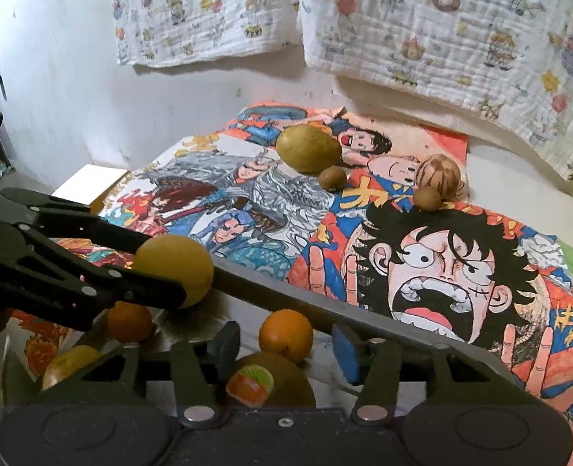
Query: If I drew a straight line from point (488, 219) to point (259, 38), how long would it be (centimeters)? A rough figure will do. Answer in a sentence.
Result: A string stretched from point (488, 219) to point (259, 38) would measure 40 centimeters.
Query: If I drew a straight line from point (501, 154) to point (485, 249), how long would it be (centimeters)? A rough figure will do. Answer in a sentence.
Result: A string stretched from point (501, 154) to point (485, 249) would measure 22 centimeters.
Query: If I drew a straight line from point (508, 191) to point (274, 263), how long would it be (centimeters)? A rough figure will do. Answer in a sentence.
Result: A string stretched from point (508, 191) to point (274, 263) would measure 32 centimeters.
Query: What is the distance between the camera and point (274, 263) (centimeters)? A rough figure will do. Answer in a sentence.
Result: From the lens, point (274, 263) is about 24 centimeters away.
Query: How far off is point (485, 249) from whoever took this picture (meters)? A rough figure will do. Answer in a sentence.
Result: Measured from the camera, point (485, 249) is 0.23 meters away.
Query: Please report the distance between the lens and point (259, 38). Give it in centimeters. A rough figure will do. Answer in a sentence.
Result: The estimated depth of point (259, 38) from the camera is 39 centimeters.
